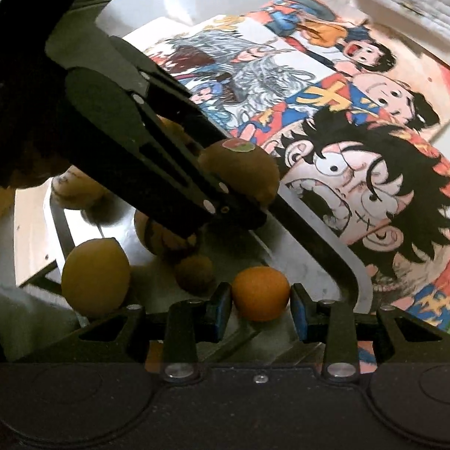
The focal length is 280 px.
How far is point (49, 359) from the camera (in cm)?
4.6
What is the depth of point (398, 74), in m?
0.301
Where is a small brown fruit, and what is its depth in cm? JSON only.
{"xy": [194, 272], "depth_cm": 18.9}
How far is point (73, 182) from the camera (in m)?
0.205
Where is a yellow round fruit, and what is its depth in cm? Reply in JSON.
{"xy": [95, 278], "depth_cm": 16.6}
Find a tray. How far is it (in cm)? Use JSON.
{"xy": [335, 261], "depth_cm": 19.8}
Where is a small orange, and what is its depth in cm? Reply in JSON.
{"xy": [260, 289], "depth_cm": 14.1}
